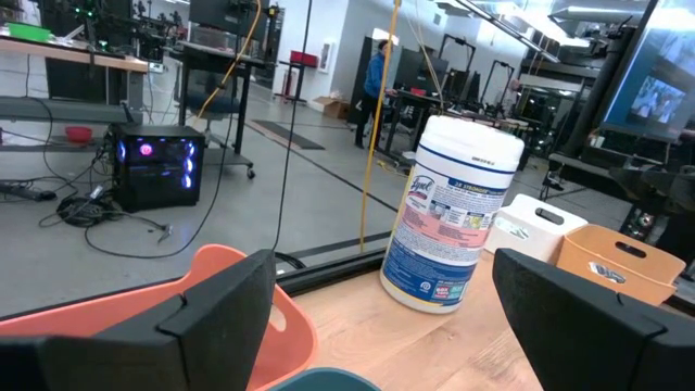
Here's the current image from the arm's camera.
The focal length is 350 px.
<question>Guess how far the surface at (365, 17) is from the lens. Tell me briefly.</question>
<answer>Roughly 5.72 m from the viewpoint.</answer>
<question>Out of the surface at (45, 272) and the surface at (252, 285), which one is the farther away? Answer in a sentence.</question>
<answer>The surface at (45, 272) is farther.</answer>
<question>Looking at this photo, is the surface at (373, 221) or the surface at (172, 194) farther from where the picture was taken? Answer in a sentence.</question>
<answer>The surface at (373, 221) is further away.</answer>
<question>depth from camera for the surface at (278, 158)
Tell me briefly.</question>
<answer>3.70 m.</answer>
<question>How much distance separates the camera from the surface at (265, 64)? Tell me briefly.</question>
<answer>Looks like 2.69 m.</answer>
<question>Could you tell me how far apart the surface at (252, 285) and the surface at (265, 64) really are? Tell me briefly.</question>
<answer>Just about 2.88 m.</answer>
